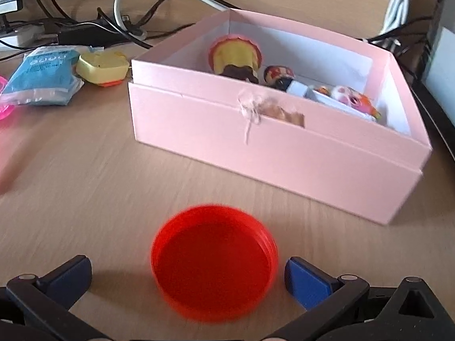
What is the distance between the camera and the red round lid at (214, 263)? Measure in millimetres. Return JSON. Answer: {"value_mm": 149}
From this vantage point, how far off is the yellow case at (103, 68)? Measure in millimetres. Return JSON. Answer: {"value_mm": 261}
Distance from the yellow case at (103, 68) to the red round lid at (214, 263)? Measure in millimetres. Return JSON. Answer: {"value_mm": 213}
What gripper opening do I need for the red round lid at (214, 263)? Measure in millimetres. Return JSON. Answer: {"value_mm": 63}
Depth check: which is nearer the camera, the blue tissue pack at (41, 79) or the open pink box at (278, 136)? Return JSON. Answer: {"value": "open pink box"}
